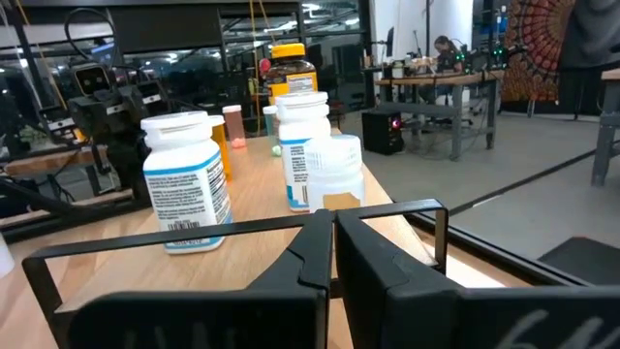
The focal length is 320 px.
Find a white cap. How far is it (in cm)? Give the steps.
Position in the image: (332, 151)
Edges: (305, 158), (361, 152)
Apparent size = √((361 − 305)² + (158 − 152)²) = 56 px
Actual size ≈ 3.5 cm
Depth = focal length × actual size / apparent size = 320 × 3.5 / 56 = 20.0 cm
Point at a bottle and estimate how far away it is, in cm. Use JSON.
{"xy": [184, 168], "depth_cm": 20.6}
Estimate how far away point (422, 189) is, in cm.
261.4
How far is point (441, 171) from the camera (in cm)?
296.2
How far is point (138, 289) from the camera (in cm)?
17.4
